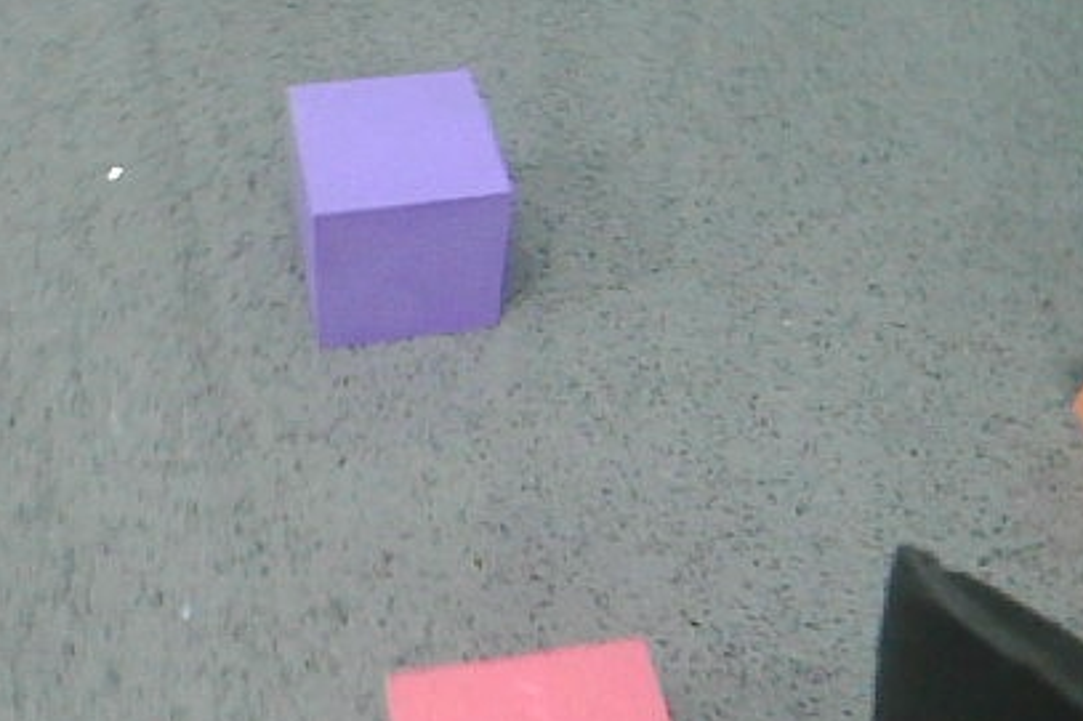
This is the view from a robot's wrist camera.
Tell me how wide the purple cube seen at <405, 198> is. That'd be about 6.3 cm.
Could you estimate how far the purple cube seen at <405, 198> is from the camera? About 38.4 cm.
